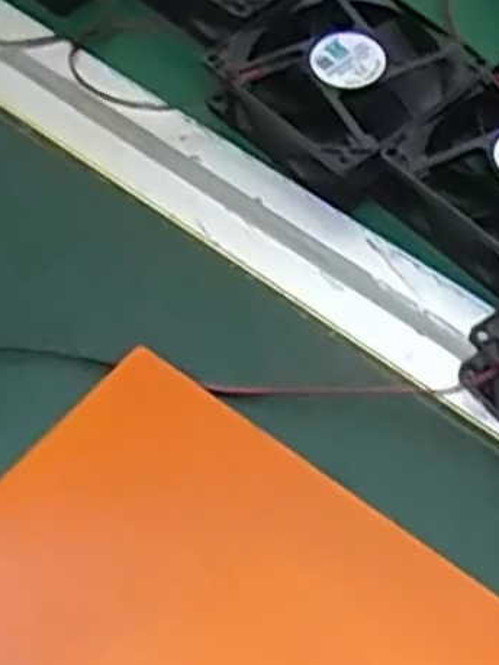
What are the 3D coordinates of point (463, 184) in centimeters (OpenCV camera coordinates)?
(7.7, -5.3, 37.8)

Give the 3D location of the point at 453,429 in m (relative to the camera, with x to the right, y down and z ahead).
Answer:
(0.068, 0.033, 0.343)

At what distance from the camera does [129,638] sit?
28.7 cm

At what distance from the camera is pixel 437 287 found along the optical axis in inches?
14.70

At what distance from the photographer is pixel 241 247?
0.389m

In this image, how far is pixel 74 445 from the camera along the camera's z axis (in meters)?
0.313

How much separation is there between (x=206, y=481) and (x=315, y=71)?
17.5 cm

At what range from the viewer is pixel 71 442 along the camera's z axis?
1.034 ft

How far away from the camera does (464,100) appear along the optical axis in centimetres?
39.3

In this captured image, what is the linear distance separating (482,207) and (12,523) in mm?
196

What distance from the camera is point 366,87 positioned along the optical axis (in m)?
0.401

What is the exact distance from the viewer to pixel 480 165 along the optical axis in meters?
0.380

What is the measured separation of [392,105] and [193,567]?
0.196 metres

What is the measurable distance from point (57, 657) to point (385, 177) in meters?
0.218

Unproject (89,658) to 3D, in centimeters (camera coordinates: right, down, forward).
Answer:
(-4.5, 9.1, 28.6)

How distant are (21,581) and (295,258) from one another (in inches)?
6.03

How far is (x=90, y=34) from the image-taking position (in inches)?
17.49

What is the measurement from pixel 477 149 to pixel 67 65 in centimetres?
17.1
